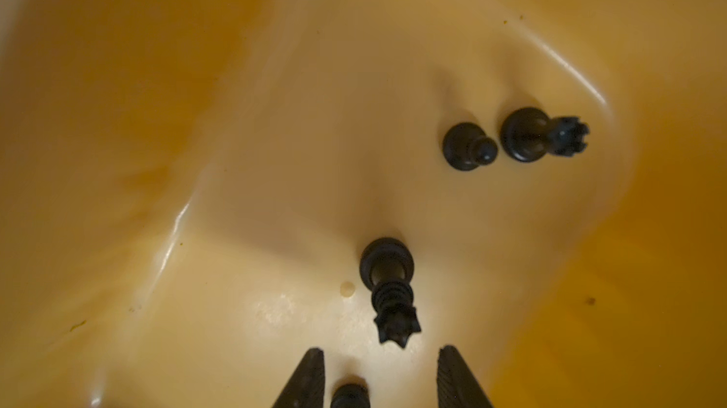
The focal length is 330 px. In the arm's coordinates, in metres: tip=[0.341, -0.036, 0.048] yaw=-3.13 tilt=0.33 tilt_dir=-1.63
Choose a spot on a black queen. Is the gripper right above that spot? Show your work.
Black queen: at (389, 289)
Where the gripper would land: (378, 310)
Gap right in the picture: about 0.003 m
Gap up in the picture: about 0.021 m
Picture right, in the arm's axes = (cos(yaw), sin(yaw)) = (cos(-3.13), sin(-3.13)) = (-1.000, -0.012)
Picture up, in the arm's axes = (-sin(yaw), cos(yaw)) = (0.012, -1.000)
Move = gap right * picture right + gap up * picture up = 0.003 * (-1.000, -0.012) + 0.021 * (0.012, -1.000) = (-0.003, -0.021) m
New position = tip + move = (0.341, -0.036) + (-0.003, -0.021) = (0.338, -0.057) m
Distance to move = sqrt((-0.003)^2 + (-0.021)^2) = 0.021 m
Lined up (within 0.02 m)? 0.021 >= 0.02, so no
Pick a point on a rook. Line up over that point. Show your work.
Rook: at (542, 138)
Where the gripper would land: (378, 310)
Gap right in the picture: about 0.050 m
Gap up in the picture: about 0.061 m
Picture right, in the arm's axes = (cos(yaw), sin(yaw)) = (cos(-3.13), sin(-3.13)) = (-1.000, -0.012)
Picture up, in the arm's axes = (-sin(yaw), cos(yaw)) = (0.012, -1.000)
Move = gap right * picture right + gap up * picture up = 0.050 * (-1.000, -0.012) + 0.061 * (0.012, -1.000) = (-0.049, -0.062) m
New position = tip + move = (0.341, -0.036) + (-0.049, -0.062) = (0.292, -0.098) m
Distance to move = sqrt((-0.049)^2 + (-0.062)^2) = 0.079 m
Lined up before moving (within 0.02 m)? 0.079 >= 0.02, so no
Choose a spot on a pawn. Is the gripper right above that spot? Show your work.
Pawn: at (468, 148)
Where the gripper would land: (378, 310)
Gap right in the picture: about 0.028 m
Gap up in the picture: about 0.059 m
Picture right, in the arm's axes = (cos(yaw), sin(yaw)) = (cos(-3.13), sin(-3.13)) = (-1.000, -0.012)
Picture up, in the arm's axes = (-sin(yaw), cos(yaw)) = (0.012, -1.000)
Move = gap right * picture right + gap up * picture up = 0.028 * (-1.000, -0.012) + 0.059 * (0.012, -1.000) = (-0.027, -0.059) m
New position = tip + move = (0.341, -0.036) + (-0.027, -0.059) = (0.314, -0.095) m
Distance to move = sqrt((-0.027)^2 + (-0.059)^2) = 0.065 m
Lined up (within 0.02 m)? 0.065 >= 0.02, so no
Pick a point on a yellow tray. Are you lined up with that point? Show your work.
Yellow tray: at (78, 102)
Where the gripper would land: (378, 310)
Gap right in the picture: about -0.061 m
Gap up in the picture: about 0.070 m
Picture right, in the arm's axes = (cos(yaw), sin(yaw)) = (cos(-3.13), sin(-3.13)) = (-1.000, -0.012)
Picture up, in the arm's axes = (-sin(yaw), cos(yaw)) = (0.012, -1.000)
Move = gap right * picture right + gap up * picture up = -0.061 * (-1.000, -0.012) + 0.070 * (0.012, -1.000) = (0.062, -0.069) m
New position = tip + move = (0.341, -0.036) + (0.062, -0.069) = (0.403, -0.105) m
Distance to move = sqrt(0.062^2 + (-0.069)^2) = 0.093 m
Lined up (within 0.02 m)? 0.093 >= 0.02, so no
